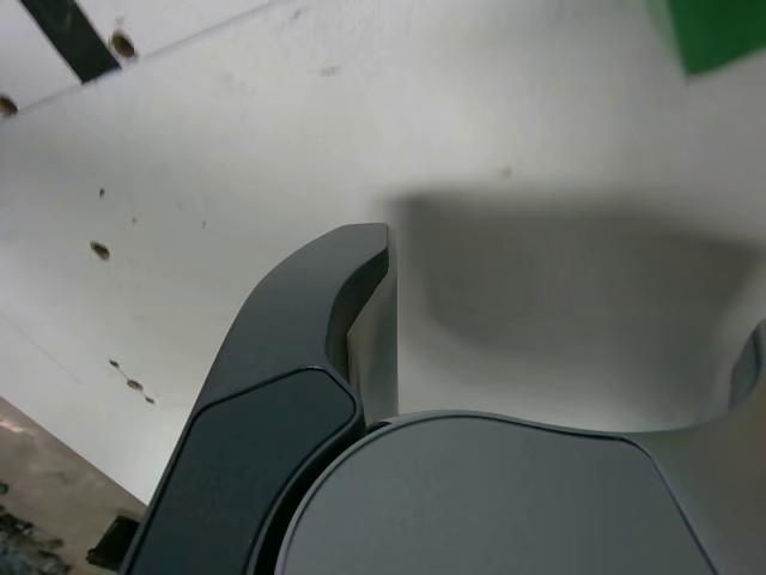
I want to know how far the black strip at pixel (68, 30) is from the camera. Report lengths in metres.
0.146 meters from the camera.
